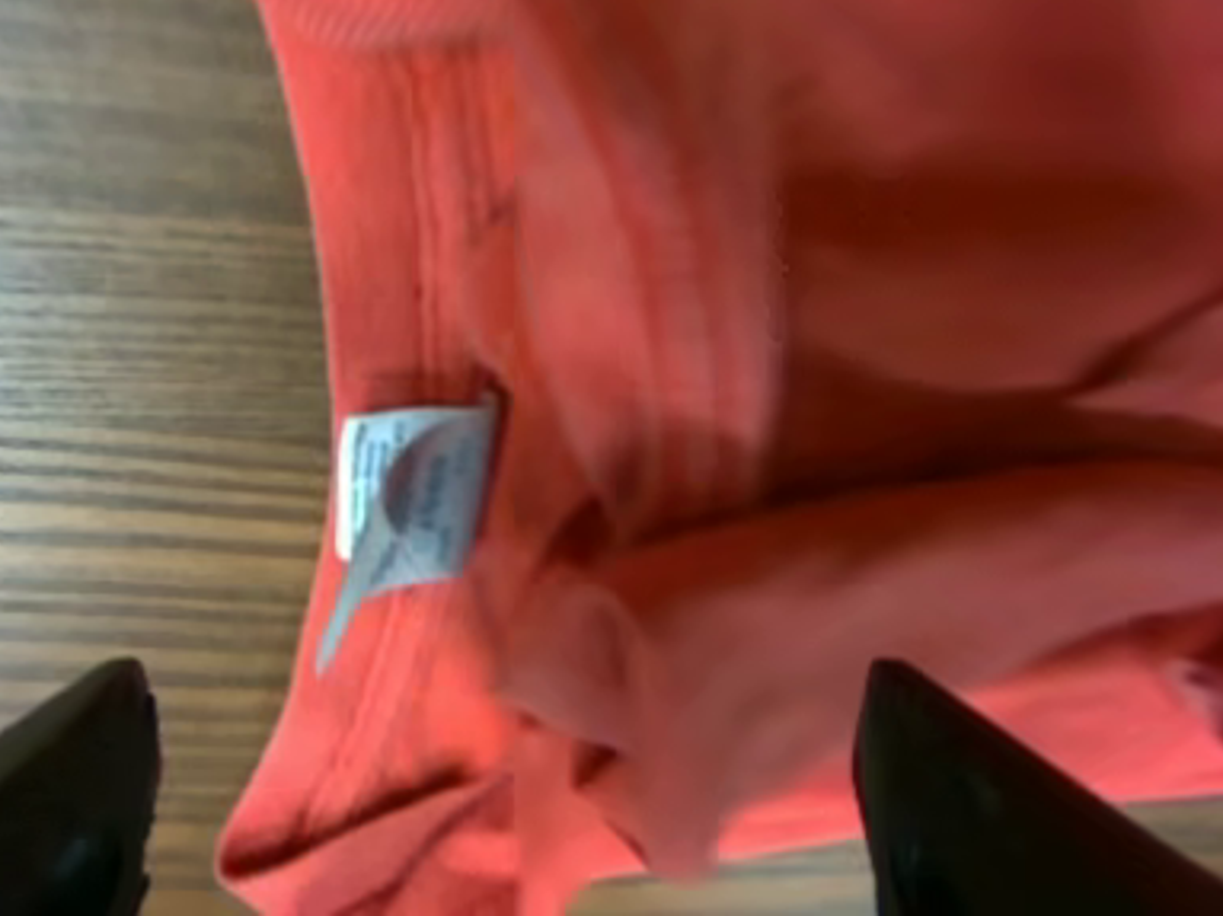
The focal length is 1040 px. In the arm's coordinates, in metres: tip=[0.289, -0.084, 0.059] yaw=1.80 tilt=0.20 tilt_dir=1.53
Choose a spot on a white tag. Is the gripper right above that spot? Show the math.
White tag: pixel (410, 451)
Where the gripper would land: (420, 347)
Error right in the picture ≈ -0.002 m
Error up in the picture ≈ -0.015 m
Picture right, in the arm's axes = (cos(yaw), sin(yaw)) = (cos(1.80), sin(1.80)) = (-0.227, 0.974)
Picture up, in the arm's axes = (-sin(yaw), cos(yaw)) = (-0.974, -0.227)
Move = error right · picture right + error up · picture up = -0.002 · (-0.227, 0.974) + (-0.015) · (-0.974, -0.227) = (0.015, 0.001) m
New position = tip + move = (0.289, -0.084) + (0.015, 0.001) = (0.304, -0.083) m
Length of the move = √(0.015² + 0.001²) = 0.015 m
Lined up (within 0.02 m)? 0.015 < 0.02, so yes
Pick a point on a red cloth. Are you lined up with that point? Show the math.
Red cloth: pixel (956, 234)
Where the gripper would land: (420, 347)
Error right in the picture ≈ 0.084 m
Error up in the picture ≈ 0.013 m
Picture right, in the arm's axes = (cos(yaw), sin(yaw)) = (cos(1.80), sin(1.80)) = (-0.227, 0.974)
Picture up, in the arm's axes = (-sin(yaw), cos(yaw)) = (-0.974, -0.227)
Move = error right · picture right + error up · picture up = 0.084 · (-0.227, 0.974) + 0.013 · (-0.974, -0.227) = (-0.032, 0.079) m
New position = tip + move = (0.289, -0.084) + (-0.032, 0.079) = (0.257, -0.005) m
Length of the move = √((-0.032)² + 0.079²) = 0.085 m
Lined up (within 0.02 m)? 0.085 ≥ 0.02, so no
